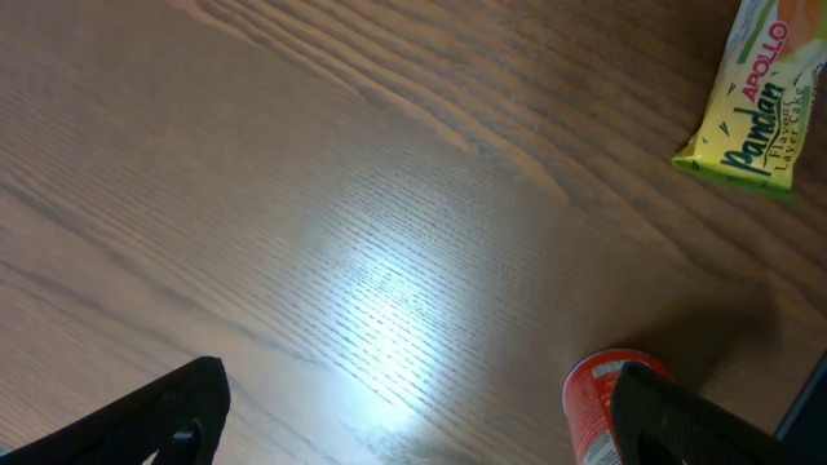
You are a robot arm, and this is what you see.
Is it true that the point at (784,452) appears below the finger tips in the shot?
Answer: Yes.
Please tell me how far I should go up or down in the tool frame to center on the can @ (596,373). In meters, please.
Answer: It's 0.105 meters down.
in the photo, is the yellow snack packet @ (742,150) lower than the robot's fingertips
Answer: No.
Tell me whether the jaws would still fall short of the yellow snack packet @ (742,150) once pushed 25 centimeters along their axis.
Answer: No.
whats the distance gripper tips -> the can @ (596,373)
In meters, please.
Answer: Roughly 0.183 meters.
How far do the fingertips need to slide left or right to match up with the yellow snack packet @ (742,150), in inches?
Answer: From here, 6.2 inches to the right.
